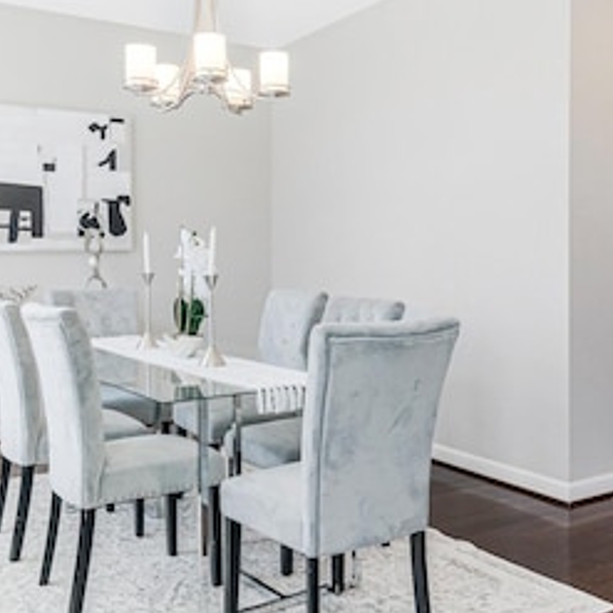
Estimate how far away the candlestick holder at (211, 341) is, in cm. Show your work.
Opposite edges: (214, 272), (214, 367)
Real span: about 37.3 cm
Span in the image = 367 - 272 = 95 px
Focal length: about 850 px
Depth = focal length * real span / span in the image = 850 * 37.3 / 95 = 333.7 cm
